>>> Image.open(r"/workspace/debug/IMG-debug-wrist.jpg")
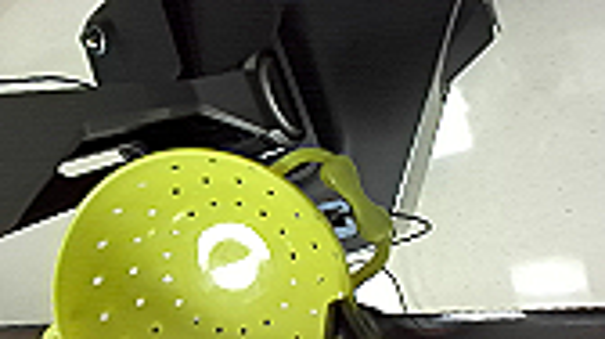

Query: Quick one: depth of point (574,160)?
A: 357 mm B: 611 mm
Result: B
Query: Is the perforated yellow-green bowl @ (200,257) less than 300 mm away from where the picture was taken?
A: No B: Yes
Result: B
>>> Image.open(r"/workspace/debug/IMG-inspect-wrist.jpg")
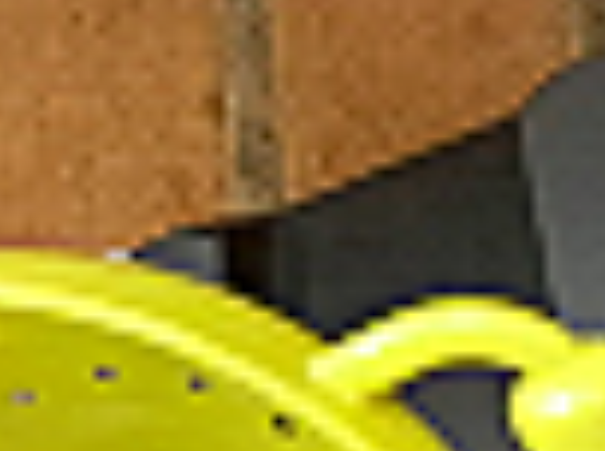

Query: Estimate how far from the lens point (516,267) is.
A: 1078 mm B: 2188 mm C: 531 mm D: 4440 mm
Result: C
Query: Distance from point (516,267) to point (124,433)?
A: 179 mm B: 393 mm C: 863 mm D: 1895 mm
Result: B
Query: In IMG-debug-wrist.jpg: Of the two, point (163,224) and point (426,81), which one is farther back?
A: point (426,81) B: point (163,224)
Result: A
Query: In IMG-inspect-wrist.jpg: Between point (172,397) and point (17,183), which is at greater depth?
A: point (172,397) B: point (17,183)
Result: B
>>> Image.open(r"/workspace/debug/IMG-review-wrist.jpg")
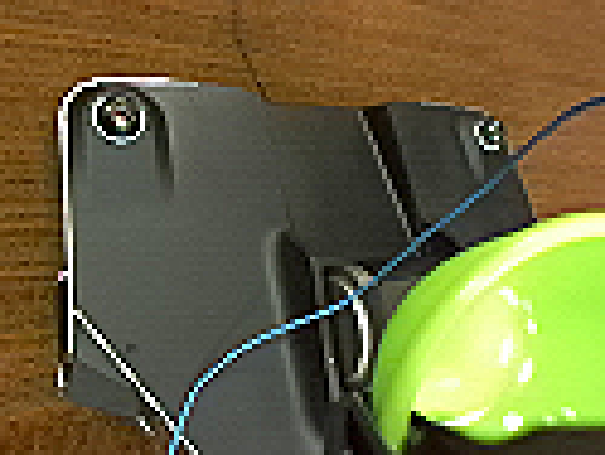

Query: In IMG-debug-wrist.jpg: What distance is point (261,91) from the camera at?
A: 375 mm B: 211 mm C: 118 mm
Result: A
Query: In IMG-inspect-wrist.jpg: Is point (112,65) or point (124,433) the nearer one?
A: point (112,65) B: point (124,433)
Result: B
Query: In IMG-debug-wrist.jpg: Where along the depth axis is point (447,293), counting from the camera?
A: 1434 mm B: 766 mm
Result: B
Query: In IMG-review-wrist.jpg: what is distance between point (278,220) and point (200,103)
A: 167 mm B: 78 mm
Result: A
